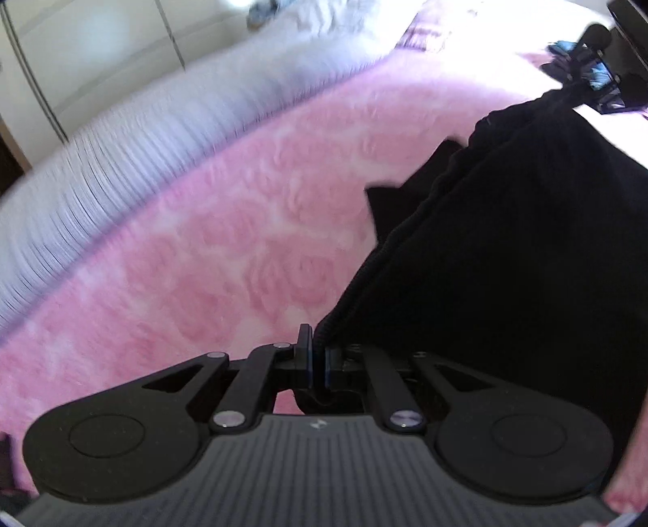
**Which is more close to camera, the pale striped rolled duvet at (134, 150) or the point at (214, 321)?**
The point at (214, 321) is closest.

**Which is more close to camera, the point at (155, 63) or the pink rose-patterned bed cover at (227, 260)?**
The pink rose-patterned bed cover at (227, 260) is closest.

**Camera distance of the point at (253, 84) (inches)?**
19.7in.

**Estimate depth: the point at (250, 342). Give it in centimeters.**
It's about 26.4cm away.

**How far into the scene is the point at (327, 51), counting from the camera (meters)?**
It's 0.568m away.

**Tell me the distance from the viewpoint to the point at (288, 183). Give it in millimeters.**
Close to 400mm.

